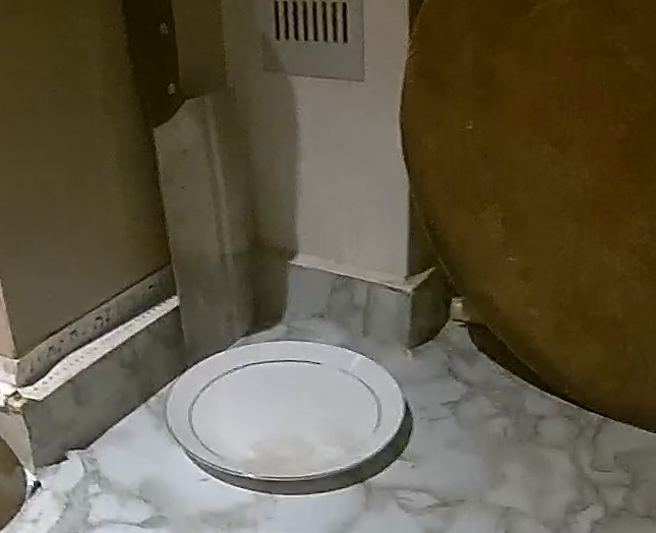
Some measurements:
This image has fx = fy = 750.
Input: I'd like to know which is nearer the camera: point <474, 401> or point <28, 321>.
Output: Point <28, 321>
Input: Is point <535, 96> more remote from the camera than point <261, 365>? Yes or no?
Output: No
Input: Camera distance of the smaller white plate at pixel <288, 409> in inches?
Output: 20in
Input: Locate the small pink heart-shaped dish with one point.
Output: No small pink heart-shaped dish in view, so I can't say.
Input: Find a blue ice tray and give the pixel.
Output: I don't see a blue ice tray.
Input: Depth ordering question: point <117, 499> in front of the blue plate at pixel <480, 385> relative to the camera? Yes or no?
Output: I don't see the blue plate anywhere in the frame.
